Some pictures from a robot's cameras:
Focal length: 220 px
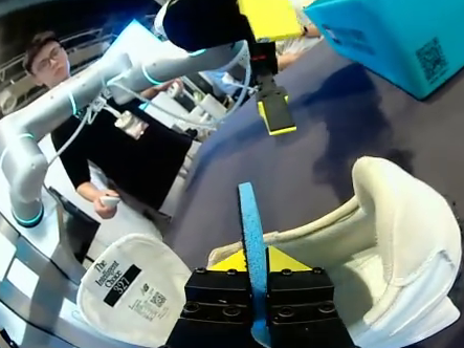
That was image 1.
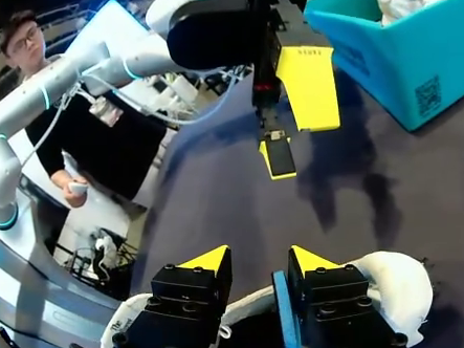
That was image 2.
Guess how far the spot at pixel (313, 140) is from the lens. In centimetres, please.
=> 32.2
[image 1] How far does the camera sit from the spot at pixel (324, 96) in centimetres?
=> 37.1
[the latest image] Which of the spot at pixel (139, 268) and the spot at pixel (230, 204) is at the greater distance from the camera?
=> spot at pixel (139, 268)
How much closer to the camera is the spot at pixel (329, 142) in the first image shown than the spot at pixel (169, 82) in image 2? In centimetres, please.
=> 395.0
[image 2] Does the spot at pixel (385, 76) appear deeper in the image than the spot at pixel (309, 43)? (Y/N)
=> Y
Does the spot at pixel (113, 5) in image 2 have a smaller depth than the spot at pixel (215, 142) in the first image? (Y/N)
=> N
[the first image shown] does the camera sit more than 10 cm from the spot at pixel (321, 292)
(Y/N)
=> N
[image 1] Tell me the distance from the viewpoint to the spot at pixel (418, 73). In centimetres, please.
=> 15.8
